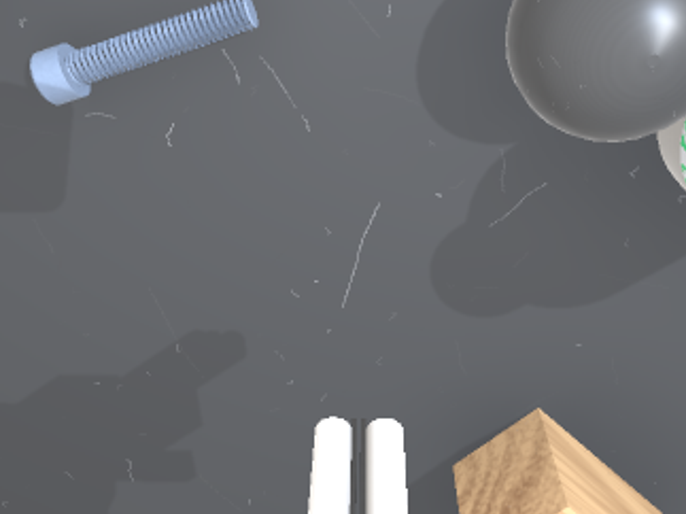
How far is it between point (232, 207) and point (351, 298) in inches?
1.65

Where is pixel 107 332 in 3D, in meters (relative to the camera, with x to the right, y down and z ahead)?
(-0.068, 0.022, 0.207)

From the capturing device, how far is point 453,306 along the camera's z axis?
0.20 metres

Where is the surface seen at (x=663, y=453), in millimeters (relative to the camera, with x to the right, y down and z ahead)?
(102, 62, 224)

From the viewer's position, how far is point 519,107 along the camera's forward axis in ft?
0.56

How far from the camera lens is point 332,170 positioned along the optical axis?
17.9 centimetres

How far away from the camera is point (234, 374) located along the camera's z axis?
0.21m

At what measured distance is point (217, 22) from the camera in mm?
153

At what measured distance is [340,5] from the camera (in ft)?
0.52

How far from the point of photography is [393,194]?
0.597 ft

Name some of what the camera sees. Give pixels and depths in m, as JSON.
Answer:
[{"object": "bolt", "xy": [128, 52], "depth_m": 0.157}, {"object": "ball", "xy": [621, 28], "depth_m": 0.120}]

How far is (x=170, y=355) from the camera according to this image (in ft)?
0.69
